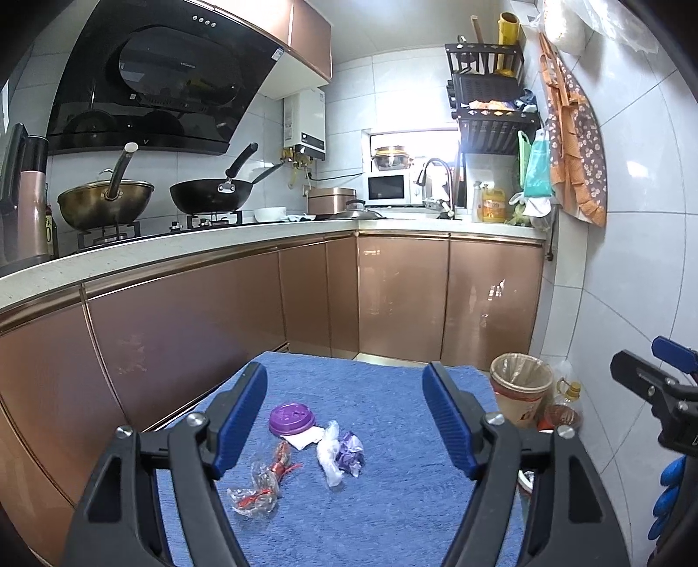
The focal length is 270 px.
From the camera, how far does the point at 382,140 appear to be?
1.73 metres

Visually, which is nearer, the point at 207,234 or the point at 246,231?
the point at 207,234

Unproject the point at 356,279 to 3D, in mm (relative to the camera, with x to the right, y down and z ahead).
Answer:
(50, -69, 1344)

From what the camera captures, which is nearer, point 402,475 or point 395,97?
point 402,475

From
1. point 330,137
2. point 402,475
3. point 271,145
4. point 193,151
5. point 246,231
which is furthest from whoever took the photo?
point 330,137

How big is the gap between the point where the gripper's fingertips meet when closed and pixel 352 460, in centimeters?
28.6

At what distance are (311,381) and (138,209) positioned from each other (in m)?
0.66

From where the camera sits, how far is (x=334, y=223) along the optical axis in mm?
1066

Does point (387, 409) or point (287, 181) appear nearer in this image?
point (387, 409)

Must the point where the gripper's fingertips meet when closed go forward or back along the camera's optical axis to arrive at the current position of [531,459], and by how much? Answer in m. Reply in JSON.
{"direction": "back", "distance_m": 0.073}

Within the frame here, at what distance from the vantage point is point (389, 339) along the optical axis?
137.7 centimetres

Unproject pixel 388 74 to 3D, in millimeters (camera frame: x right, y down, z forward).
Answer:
(313, -1602, 1458)

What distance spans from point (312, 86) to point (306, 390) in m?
1.59

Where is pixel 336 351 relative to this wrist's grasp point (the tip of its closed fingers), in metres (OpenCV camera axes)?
(-0.044, 0.232, 1.088)

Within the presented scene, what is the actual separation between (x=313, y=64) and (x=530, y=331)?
1.73m

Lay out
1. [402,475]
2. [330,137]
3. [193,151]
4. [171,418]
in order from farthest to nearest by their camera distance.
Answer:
[330,137]
[193,151]
[171,418]
[402,475]

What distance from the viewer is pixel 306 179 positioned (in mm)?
1789

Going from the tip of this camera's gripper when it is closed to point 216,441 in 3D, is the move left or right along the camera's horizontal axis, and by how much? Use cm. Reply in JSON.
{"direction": "left", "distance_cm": 3.9}

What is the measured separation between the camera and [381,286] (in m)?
1.32

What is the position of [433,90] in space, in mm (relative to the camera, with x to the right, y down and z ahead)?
(606, -1407, 1383)

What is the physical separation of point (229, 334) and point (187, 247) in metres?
0.25

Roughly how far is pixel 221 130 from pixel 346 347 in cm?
121.6

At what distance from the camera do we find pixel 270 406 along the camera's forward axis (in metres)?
0.48

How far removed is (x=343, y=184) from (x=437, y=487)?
1871 millimetres

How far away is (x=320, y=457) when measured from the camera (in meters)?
0.34

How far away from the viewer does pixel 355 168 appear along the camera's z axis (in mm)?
1765

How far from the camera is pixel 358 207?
4.554ft
